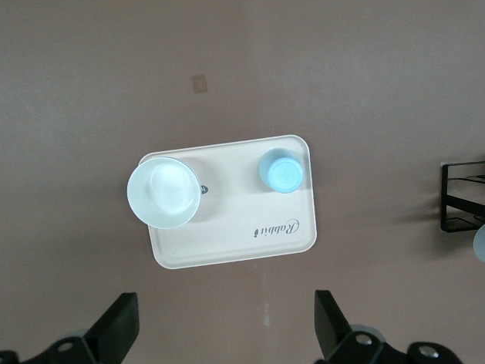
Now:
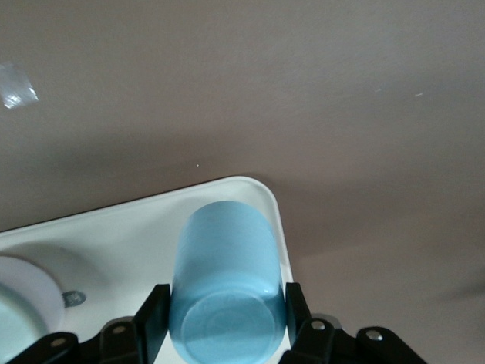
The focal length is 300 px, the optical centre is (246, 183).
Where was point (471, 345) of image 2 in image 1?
[412, 254]
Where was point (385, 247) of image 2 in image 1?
[364, 185]
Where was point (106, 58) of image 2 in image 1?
[240, 75]
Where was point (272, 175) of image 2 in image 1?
[308, 137]
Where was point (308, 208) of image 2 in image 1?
[324, 157]
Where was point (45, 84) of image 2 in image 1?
[212, 84]
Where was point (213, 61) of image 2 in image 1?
[287, 81]
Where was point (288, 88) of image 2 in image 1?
[320, 96]
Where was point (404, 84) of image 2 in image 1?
[376, 100]
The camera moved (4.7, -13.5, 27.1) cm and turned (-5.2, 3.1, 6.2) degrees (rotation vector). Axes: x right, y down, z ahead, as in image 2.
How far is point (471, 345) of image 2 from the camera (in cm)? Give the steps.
In image 1: (412, 254)
Lens distortion: small
Without the rotation = (412, 254) rotated by (5.2, -3.1, -6.2) degrees = (394, 208)
Parallax in y = 208 − 345 = -137 px
Pixels from centre = 208 − 183 = 25 px
Depth = (focal length × move down − pixels from centre × move ahead) / parallax = (300 × (-13.5) − 25 × 27.1) / (-137) = (-4050 − 677.5) / (-137) = -4727.5 / (-137) = 34.5 cm
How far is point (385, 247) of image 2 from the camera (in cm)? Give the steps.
In image 1: (364, 185)
Lens distortion: small
Without the rotation = (364, 185) rotated by (5.2, -3.1, -6.2) degrees = (344, 146)
Parallax in y = 146 − 247 = -101 px
Pixels from centre = 146 − 183 = -37 px
Depth = (focal length × move down − pixels from centre × move ahead) / parallax = (300 × (-13.5) − (-37) × 27.1) / (-101) = (-4050 − (-1002.7)) / (-101) = -3047.3 / (-101) = 30.2 cm
